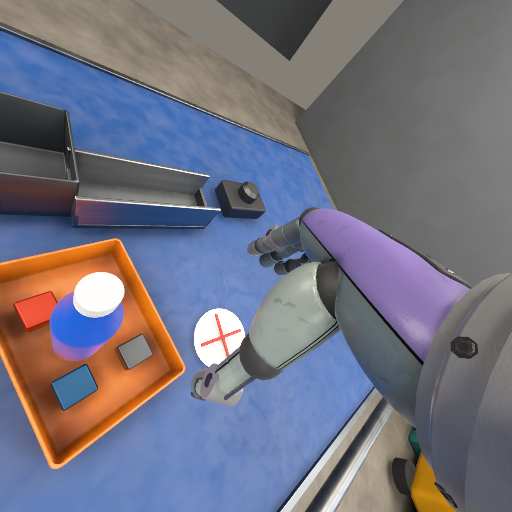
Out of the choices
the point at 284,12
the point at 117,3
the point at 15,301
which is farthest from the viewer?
the point at 284,12

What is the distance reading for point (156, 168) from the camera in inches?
16.01

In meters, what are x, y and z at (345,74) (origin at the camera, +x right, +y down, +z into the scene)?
(1.153, -2.339, 2.895)

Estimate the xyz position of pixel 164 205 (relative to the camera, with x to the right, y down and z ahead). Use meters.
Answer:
(-0.155, -0.085, 0.379)

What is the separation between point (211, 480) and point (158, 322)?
245 millimetres

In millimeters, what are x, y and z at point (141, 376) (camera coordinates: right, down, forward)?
(-167, 176, 327)

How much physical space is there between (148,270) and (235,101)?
2831 millimetres

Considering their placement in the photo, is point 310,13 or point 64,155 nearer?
point 64,155

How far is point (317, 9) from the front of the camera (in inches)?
163.68

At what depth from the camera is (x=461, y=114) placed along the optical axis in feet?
7.037

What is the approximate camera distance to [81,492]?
253 millimetres

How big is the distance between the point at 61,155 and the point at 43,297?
10.16 inches

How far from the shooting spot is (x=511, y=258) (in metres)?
1.984

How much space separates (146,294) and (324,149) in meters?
3.444

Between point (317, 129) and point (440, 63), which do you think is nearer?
point (440, 63)

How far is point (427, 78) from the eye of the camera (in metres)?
2.307

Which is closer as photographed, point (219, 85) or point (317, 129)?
point (219, 85)

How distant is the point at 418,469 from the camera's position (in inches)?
64.57

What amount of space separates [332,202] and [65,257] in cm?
319.5

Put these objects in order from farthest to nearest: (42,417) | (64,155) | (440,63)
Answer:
(440,63), (64,155), (42,417)

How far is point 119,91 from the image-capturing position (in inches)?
20.73

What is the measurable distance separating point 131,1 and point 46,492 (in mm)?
3395

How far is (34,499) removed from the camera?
23.2 cm
